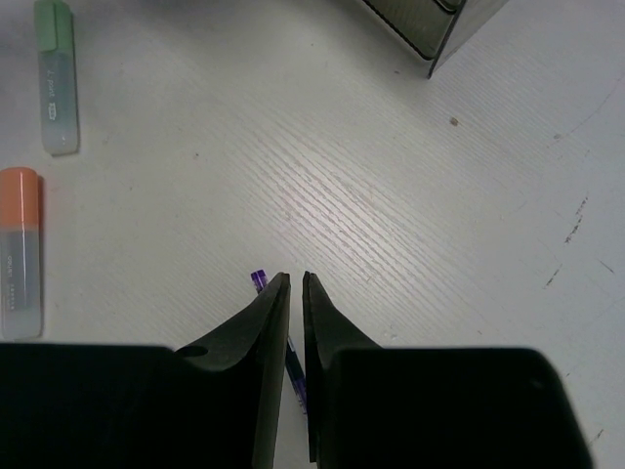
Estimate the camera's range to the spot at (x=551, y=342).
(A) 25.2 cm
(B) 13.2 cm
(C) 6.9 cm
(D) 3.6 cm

(A)

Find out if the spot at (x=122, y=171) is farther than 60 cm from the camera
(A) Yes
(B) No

(B)

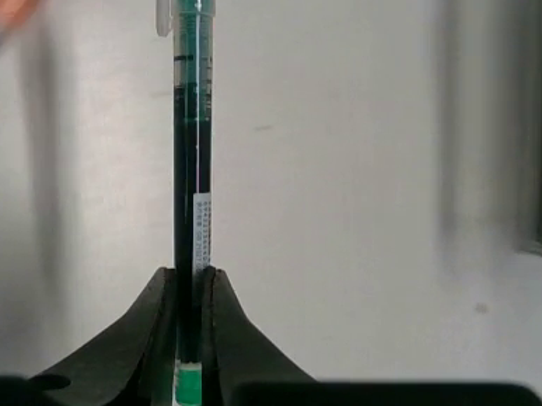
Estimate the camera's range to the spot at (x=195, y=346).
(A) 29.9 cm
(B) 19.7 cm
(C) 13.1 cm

(C)

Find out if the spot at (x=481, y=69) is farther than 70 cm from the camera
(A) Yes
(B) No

(B)

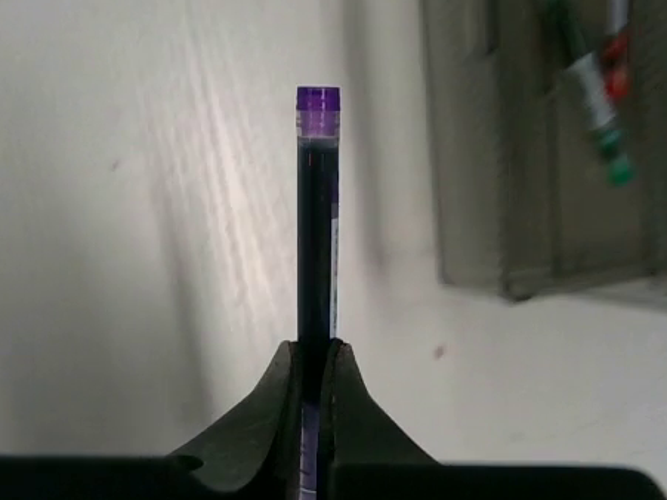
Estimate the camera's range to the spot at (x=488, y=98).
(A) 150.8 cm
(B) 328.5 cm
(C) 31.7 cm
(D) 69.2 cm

(C)

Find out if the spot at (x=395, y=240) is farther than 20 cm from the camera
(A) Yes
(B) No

(A)

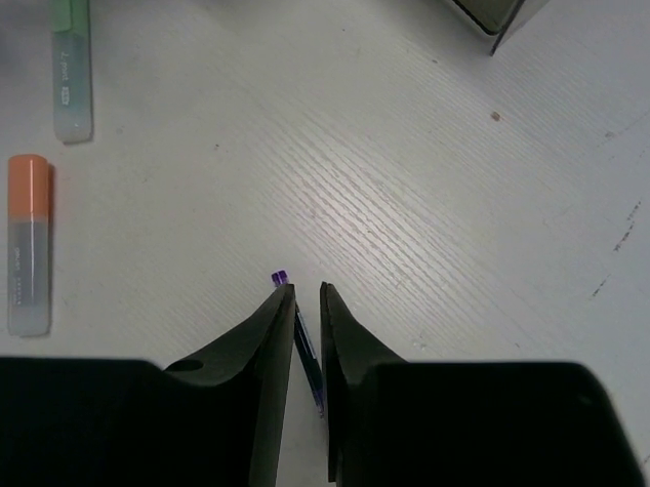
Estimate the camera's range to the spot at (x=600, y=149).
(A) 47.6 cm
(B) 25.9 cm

(B)

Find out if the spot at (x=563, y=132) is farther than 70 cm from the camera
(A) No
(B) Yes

(A)

